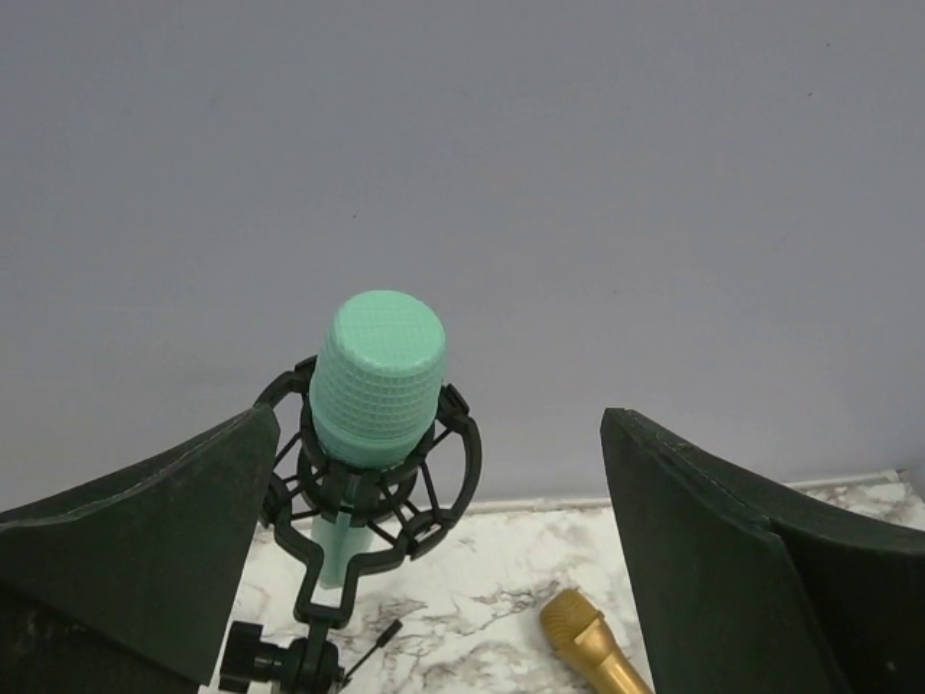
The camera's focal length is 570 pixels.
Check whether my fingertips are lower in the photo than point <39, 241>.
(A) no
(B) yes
B
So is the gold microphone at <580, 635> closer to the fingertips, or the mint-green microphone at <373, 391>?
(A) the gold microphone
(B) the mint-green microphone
B
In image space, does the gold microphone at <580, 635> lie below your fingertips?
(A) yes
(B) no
A
